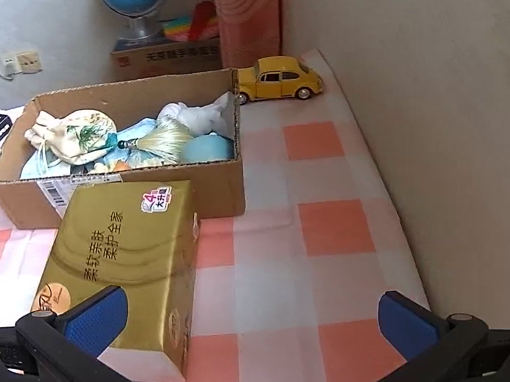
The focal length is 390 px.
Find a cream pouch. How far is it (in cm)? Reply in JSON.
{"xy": [79, 136], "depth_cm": 32.1}
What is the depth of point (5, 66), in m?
1.197
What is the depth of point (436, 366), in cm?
6.7
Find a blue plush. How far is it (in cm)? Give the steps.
Pixel: (208, 149)
Edges: (183, 149), (233, 146)
Apparent span = √((233 - 183)² + (149 - 146)²) = 50 px
Real span ≈ 4.1 cm
Depth = focal length × real span / apparent span = 390 × 4.1 / 50 = 32.0 cm
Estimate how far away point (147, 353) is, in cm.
19.7
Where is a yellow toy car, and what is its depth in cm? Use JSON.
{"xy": [279, 78], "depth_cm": 43.5}
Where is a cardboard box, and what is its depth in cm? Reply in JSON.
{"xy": [142, 193], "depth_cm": 27.0}
